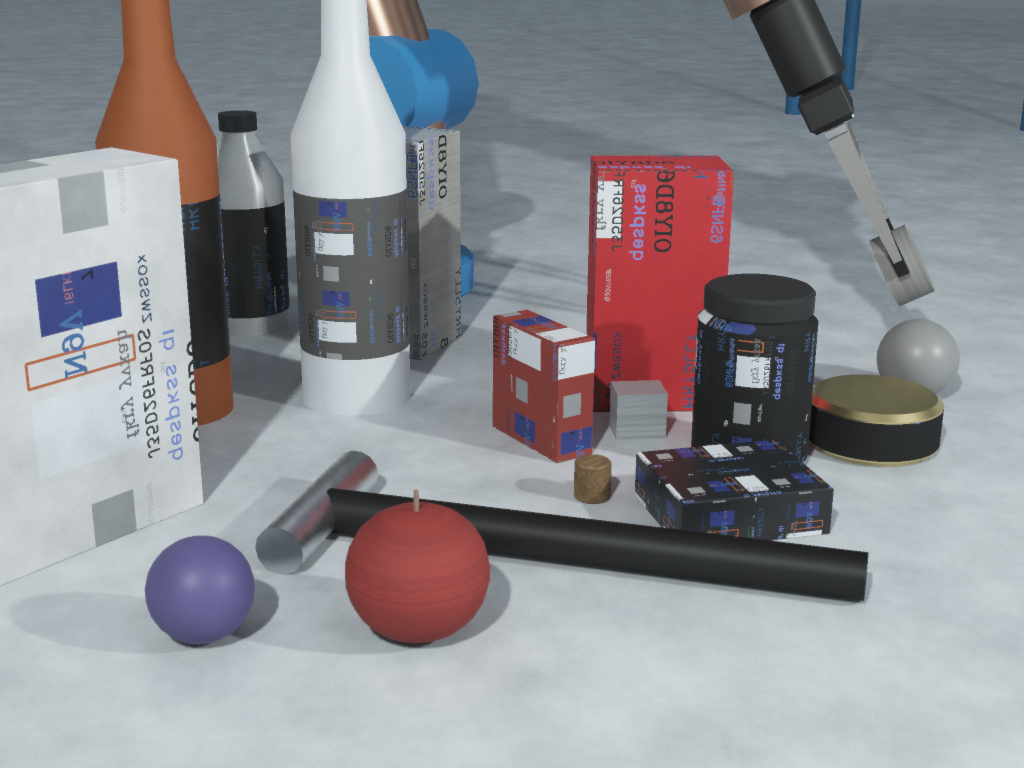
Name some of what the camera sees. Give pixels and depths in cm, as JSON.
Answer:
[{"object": "hammer", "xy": [565, 539], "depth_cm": 71.2}, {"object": "ball", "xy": [199, 589], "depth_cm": 61.9}]

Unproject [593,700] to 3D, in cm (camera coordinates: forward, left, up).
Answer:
(60.2, -3.6, -13.9)

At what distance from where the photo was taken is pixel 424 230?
102.4cm

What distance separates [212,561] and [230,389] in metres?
0.33

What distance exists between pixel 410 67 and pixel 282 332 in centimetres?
24.1

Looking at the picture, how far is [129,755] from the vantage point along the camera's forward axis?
56.1 centimetres

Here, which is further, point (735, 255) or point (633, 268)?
point (735, 255)

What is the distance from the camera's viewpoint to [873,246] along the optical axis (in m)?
1.00

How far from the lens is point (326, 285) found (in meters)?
0.91

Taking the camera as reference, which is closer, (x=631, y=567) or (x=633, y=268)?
(x=631, y=567)

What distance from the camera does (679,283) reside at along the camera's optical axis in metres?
0.92

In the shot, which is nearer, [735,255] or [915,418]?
[915,418]

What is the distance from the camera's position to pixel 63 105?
2.36 meters

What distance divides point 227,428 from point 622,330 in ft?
0.90

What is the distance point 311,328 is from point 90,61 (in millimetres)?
2339

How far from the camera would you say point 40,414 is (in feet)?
2.28

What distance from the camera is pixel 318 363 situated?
931 mm

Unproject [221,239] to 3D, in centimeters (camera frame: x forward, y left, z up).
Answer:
(90.5, 19.2, 9.6)
